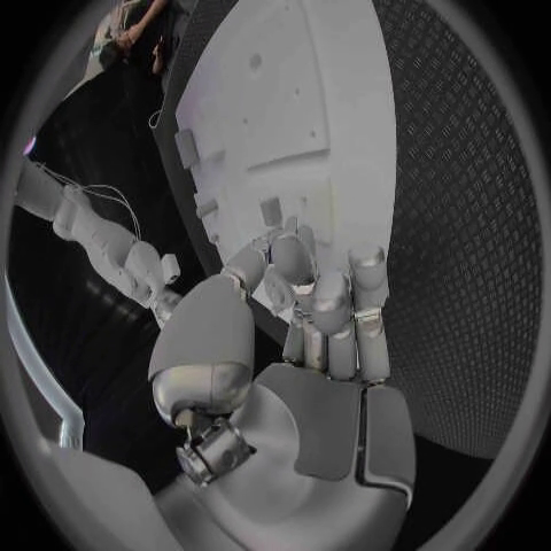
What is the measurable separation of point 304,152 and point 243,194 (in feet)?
0.383

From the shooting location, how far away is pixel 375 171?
90 mm

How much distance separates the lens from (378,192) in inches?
3.78

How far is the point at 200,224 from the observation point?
1.382 feet

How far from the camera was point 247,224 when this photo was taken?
232mm

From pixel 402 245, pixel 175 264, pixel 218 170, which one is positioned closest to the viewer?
pixel 402 245

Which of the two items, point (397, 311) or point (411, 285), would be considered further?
point (397, 311)

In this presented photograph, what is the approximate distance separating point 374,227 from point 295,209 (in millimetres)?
76

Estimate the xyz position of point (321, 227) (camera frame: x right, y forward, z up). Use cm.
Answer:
(4.1, 13.7, 3.6)

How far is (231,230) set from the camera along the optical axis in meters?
0.258

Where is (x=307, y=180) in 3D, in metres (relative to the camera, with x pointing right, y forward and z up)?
(0.026, 0.124, 0.067)

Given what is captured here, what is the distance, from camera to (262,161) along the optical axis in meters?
0.145

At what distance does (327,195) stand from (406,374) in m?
0.207

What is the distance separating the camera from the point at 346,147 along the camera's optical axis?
3.77 inches

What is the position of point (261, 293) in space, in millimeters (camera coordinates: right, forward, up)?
(-34, 321, -29)

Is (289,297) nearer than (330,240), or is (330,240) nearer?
(330,240)

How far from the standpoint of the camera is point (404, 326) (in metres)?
0.127

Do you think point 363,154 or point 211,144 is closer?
point 363,154

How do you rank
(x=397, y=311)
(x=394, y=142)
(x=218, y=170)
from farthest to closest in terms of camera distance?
(x=218, y=170), (x=397, y=311), (x=394, y=142)

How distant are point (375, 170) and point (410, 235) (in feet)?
0.162

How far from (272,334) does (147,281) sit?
12.87 inches

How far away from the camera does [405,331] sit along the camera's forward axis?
0.419ft
